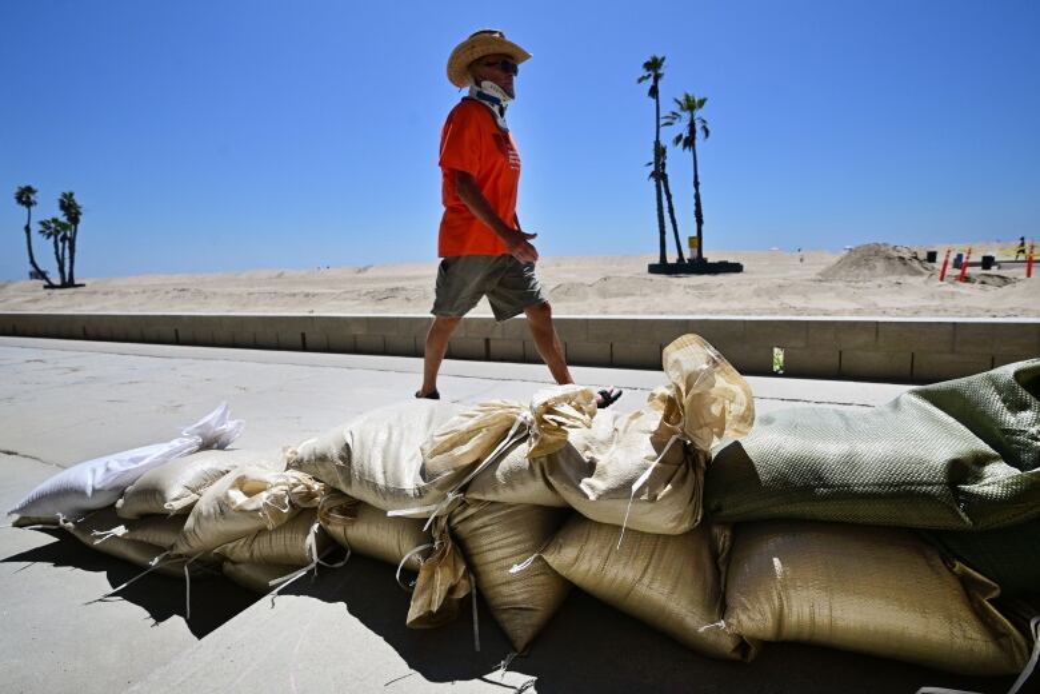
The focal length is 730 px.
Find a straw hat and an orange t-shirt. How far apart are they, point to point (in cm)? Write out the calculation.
Straw hat: pixel (479, 51), depth ≈ 321.1 cm
Orange t-shirt: pixel (488, 172), depth ≈ 322.7 cm
Difference in the image plane ≈ 53.5 cm
Depth difference = 322.7 - 321.1 = 1.6 cm
Total distance = √(difference in the image plane² + depth difference²) = √(53.5² + 1.6²) = 53.5 cm
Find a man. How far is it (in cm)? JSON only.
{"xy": [487, 214], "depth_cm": 309.7}
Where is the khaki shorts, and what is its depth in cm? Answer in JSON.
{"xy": [488, 283], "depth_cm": 339.9}
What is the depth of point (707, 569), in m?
1.73
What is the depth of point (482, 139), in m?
3.15
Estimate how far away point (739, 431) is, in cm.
173.4
